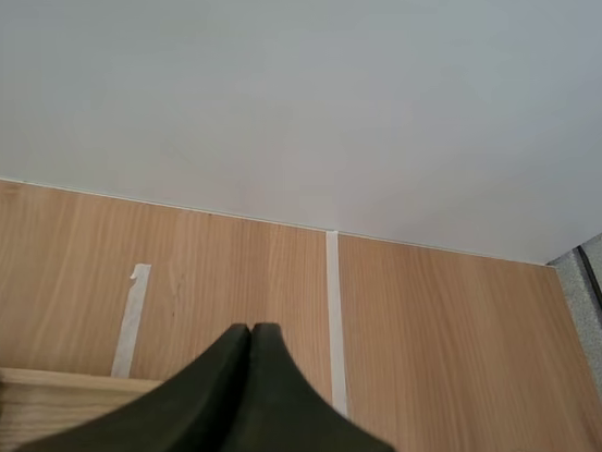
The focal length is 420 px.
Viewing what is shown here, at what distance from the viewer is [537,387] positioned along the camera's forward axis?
391 millimetres

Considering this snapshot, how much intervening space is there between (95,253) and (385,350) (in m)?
0.256

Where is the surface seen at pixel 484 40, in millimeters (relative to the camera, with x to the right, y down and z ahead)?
(103, -104, 234)

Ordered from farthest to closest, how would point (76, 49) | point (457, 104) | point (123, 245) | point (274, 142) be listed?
point (123, 245) → point (274, 142) → point (457, 104) → point (76, 49)

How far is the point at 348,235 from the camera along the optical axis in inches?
16.49

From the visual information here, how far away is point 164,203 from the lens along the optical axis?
1.238ft

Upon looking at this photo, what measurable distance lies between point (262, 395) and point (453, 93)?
249mm

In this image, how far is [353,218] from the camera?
396 mm

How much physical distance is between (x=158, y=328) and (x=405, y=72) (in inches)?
9.93

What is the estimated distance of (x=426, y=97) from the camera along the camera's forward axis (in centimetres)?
27.1

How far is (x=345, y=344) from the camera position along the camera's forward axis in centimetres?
35.9

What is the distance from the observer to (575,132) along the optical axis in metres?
0.297

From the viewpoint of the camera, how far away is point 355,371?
0.349 metres

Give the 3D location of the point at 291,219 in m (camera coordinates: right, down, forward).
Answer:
(-0.009, -0.006, 0.399)

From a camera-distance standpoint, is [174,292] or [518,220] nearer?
[174,292]

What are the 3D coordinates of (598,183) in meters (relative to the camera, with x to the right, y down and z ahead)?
(0.249, -0.036, 0.349)

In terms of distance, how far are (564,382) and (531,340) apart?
0.153 feet

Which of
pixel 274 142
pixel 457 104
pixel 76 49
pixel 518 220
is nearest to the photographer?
pixel 76 49

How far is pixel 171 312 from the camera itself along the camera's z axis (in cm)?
33.1

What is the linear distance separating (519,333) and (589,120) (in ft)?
0.732

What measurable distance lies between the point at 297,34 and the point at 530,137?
0.613ft

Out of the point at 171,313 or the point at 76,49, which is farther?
the point at 171,313

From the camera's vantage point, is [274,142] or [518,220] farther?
[518,220]
